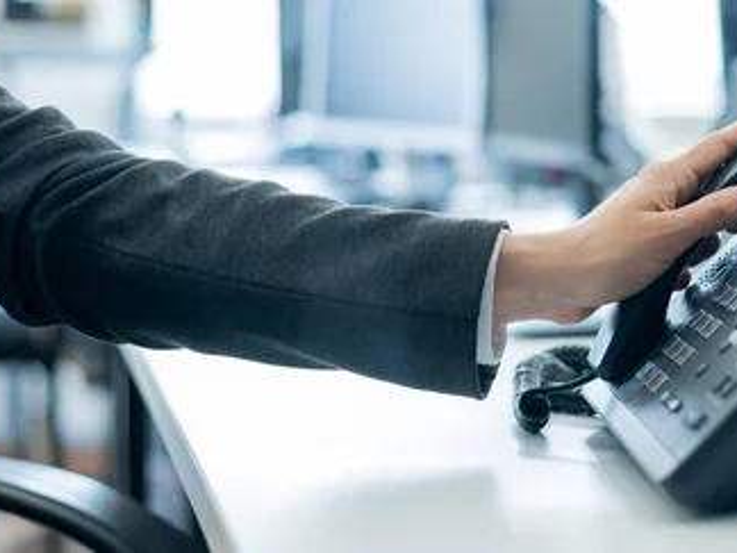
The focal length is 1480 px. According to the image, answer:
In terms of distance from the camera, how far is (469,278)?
732 mm

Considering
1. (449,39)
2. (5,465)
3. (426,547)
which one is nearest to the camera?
(426,547)

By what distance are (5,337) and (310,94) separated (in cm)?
72

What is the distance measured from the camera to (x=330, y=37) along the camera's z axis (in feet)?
8.23

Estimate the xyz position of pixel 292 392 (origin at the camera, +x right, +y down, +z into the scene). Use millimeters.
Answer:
(-47, 73, 933)

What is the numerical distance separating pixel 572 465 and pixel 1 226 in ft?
1.24

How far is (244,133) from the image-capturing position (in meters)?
3.51

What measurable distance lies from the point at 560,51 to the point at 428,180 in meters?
0.96

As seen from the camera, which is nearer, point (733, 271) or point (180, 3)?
point (733, 271)

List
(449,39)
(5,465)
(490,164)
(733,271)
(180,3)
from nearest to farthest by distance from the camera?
1. (733,271)
2. (5,465)
3. (449,39)
4. (490,164)
5. (180,3)

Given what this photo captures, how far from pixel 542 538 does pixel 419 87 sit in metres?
1.73

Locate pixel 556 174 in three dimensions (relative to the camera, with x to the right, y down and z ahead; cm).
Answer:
(33, -18, 257)

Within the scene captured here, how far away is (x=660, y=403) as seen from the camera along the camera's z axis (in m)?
0.66

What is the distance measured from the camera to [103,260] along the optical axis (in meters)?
0.85

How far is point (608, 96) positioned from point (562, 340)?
1216 millimetres

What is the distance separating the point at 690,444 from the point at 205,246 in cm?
31

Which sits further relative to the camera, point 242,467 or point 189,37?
point 189,37

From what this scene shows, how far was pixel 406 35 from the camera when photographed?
227 cm

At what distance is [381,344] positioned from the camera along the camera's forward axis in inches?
29.8

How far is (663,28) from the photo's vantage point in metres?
2.39

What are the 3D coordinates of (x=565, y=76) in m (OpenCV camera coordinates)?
(0.25, -0.25, 1.84)

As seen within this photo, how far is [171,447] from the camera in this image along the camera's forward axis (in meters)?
0.85

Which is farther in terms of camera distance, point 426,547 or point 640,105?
point 640,105
